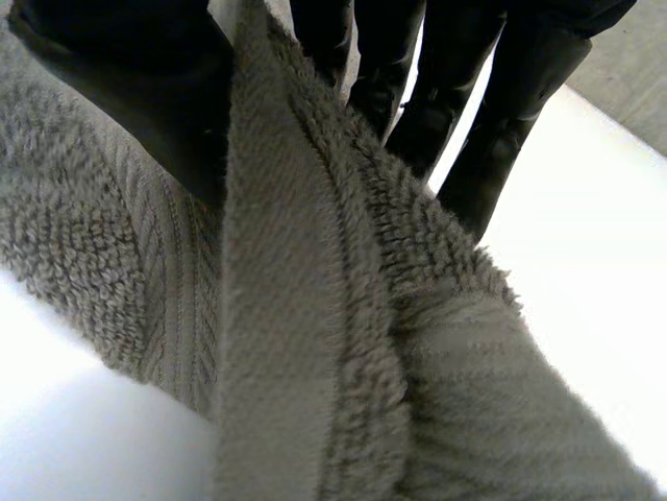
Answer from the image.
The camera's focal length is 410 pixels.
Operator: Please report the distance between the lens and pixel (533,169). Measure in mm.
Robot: The camera is 371 millimetres from pixel (533,169).
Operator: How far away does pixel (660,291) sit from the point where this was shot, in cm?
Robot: The depth is 31.1 centimetres.
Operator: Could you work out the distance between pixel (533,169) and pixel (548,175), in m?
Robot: Around 0.016 metres, point to point.
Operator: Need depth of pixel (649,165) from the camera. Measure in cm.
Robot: Somewhere near 47.7 centimetres.
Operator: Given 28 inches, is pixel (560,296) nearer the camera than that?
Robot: yes
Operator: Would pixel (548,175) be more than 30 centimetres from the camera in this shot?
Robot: yes
